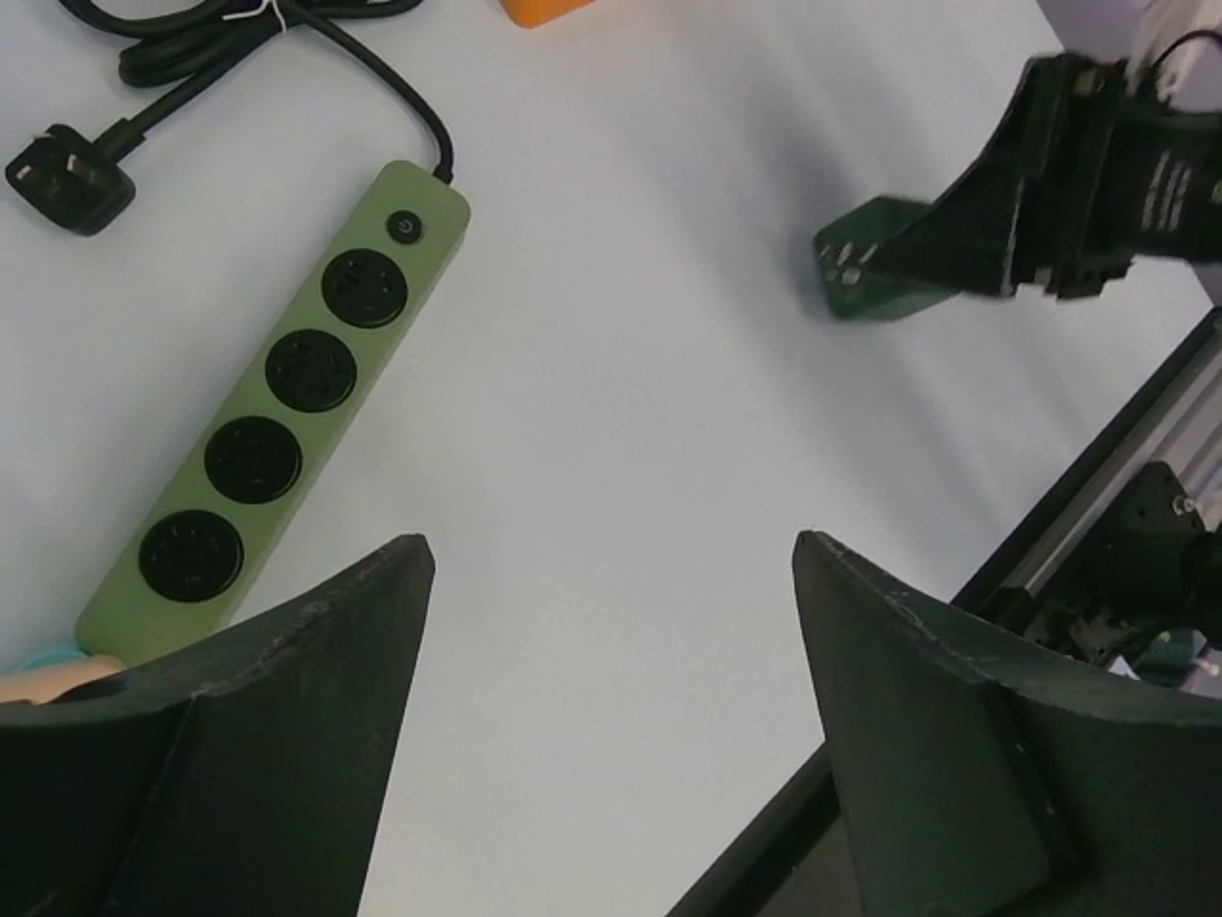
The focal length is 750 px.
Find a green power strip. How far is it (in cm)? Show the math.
Location: (176, 587)
Endpoints: (232, 395), (327, 458)
Size in pixels = √((327 - 232)² + (458 - 395)²) = 114 px
True size ≈ 4.7 cm
Depth = focal length × true size / size in pixels = 750 × 4.7 / 114 = 30.9 cm
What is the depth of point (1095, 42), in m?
0.594
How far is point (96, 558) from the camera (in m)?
0.309
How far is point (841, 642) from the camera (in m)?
0.119
